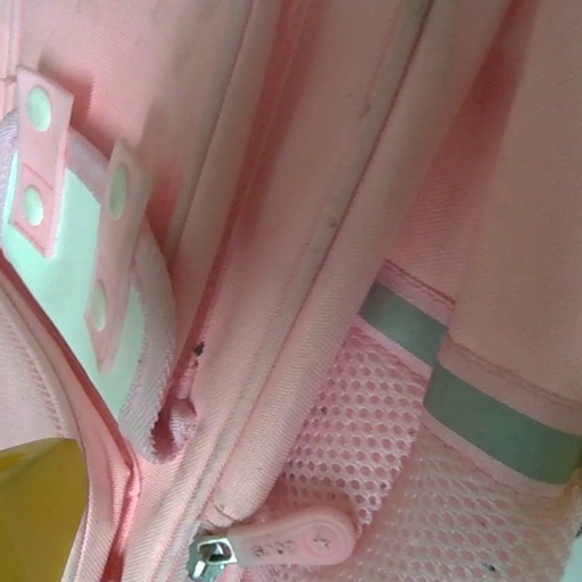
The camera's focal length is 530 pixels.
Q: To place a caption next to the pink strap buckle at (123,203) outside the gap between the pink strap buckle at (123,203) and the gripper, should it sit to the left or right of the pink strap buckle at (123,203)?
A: left
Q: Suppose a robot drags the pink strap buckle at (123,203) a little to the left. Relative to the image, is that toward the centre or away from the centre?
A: away from the centre
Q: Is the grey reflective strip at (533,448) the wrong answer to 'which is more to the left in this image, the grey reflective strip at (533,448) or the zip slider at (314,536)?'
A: yes
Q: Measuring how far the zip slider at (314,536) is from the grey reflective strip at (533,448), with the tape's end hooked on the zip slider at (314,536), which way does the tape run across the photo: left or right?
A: right
